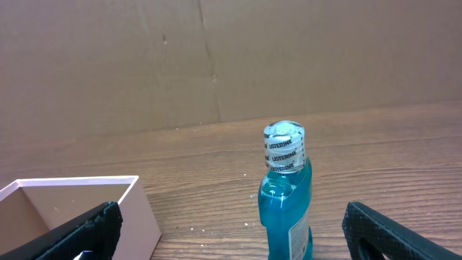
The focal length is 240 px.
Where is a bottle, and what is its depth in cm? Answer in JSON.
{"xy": [284, 192], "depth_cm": 17.5}
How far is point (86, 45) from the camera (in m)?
0.580
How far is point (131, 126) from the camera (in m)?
0.674
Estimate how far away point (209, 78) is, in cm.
59.1
